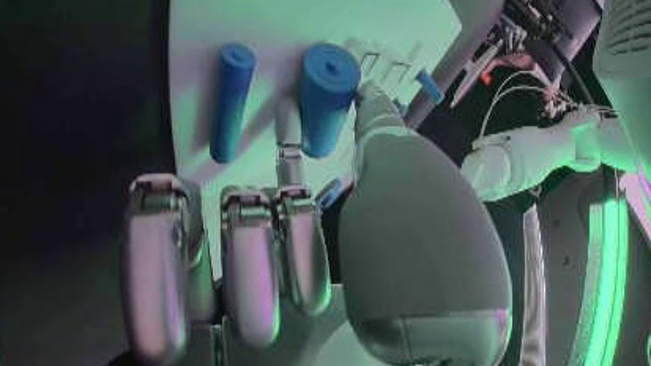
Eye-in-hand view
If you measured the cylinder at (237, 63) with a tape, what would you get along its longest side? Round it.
5 cm
